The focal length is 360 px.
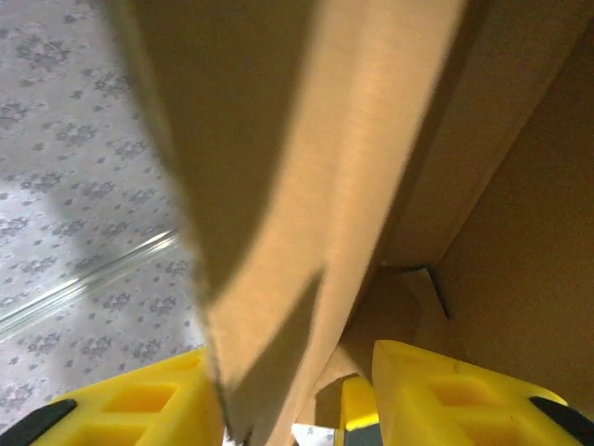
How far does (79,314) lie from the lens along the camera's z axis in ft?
2.191

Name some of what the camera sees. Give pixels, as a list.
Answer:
- box panel (306, 186)

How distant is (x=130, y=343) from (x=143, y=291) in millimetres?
103

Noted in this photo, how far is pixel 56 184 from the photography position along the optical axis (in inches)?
20.41

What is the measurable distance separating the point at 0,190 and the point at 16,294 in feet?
0.789

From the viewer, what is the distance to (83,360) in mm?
627

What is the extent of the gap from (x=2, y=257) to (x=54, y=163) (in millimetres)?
183

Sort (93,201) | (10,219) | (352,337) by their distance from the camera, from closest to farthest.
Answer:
(352,337) < (10,219) < (93,201)

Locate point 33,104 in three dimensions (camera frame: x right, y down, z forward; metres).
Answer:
(-0.312, -0.140, 0.423)

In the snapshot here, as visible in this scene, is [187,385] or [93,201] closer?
[187,385]

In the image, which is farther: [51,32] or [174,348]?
[174,348]

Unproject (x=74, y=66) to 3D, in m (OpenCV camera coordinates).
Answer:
(-0.264, -0.185, 0.423)

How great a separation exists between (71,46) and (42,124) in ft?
0.349

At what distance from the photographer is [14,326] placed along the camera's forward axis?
2.062 feet

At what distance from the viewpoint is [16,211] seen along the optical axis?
50.5cm

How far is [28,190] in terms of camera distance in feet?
1.625

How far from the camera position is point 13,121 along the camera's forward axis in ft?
1.382

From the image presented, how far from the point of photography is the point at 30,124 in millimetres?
436
